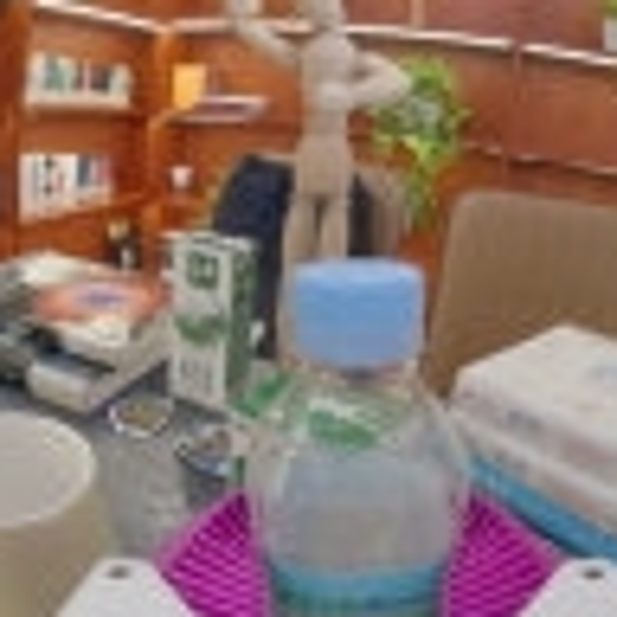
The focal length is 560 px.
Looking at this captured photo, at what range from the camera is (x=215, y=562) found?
0.345ft

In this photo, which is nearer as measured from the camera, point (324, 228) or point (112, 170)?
point (324, 228)

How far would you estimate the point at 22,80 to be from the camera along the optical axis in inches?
64.92

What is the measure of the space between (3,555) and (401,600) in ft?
0.51

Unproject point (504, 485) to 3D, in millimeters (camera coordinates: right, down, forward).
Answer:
(120, 113, 326)

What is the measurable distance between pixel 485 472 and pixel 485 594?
0.27m

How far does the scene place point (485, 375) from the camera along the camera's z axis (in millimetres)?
349

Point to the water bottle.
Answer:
[363,517]

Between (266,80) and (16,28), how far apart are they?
3.805 ft

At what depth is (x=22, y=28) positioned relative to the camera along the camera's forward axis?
62.01 inches

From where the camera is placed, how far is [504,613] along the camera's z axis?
0.273 feet

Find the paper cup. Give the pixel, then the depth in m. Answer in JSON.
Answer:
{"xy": [16, 523], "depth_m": 0.173}

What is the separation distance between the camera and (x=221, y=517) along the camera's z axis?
4.70 inches

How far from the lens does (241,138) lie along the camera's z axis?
2513mm

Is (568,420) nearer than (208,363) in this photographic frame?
Yes

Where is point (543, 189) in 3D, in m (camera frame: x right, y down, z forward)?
(0.935, -0.465, 2.072)

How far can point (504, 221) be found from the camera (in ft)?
2.96

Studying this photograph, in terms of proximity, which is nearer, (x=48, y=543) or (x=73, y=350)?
(x=48, y=543)
